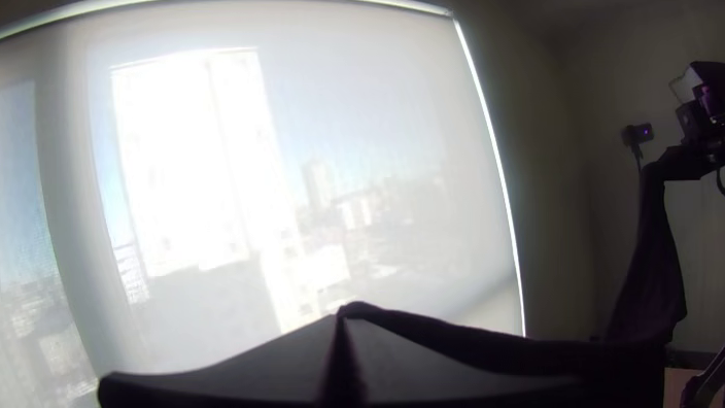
> I'm trying to tell which is farther from the camera, the spot at pixel (514, 172) or the spot at pixel (319, 81).
the spot at pixel (514, 172)
> From the viewpoint of this shot, is the spot at pixel (83, 205) under 90 centimetres away?
yep
> Say which is more distant from the camera: the spot at pixel (421, 143) or the spot at pixel (462, 62).
the spot at pixel (462, 62)
> Looking at this photo, is the spot at pixel (433, 42) farther from the camera than the spot at pixel (154, 102)?
yep
